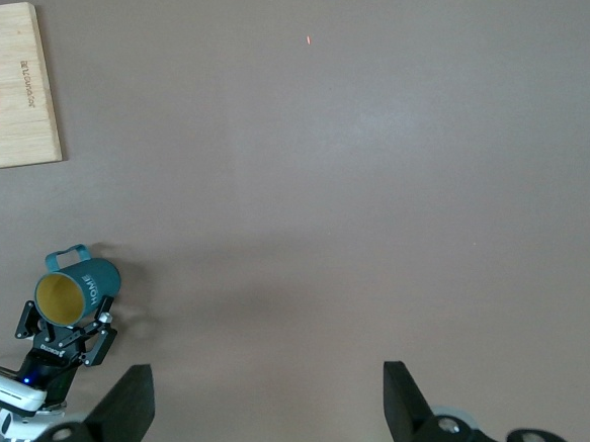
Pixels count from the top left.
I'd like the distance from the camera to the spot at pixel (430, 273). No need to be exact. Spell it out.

Six hundred thirty-four millimetres.

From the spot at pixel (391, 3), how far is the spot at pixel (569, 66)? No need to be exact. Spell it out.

Two hundred eighty-five millimetres.

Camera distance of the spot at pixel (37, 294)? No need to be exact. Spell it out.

Five hundred forty-eight millimetres.

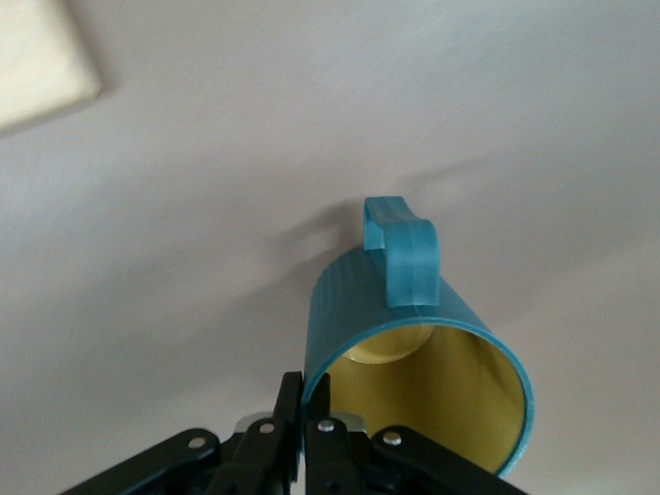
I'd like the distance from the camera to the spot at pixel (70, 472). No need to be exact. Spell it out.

Two hundred sixty-seven millimetres.

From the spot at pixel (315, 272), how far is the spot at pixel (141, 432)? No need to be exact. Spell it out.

One hundred sixty millimetres.

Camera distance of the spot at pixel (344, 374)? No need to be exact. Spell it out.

Two hundred nineteen millimetres.

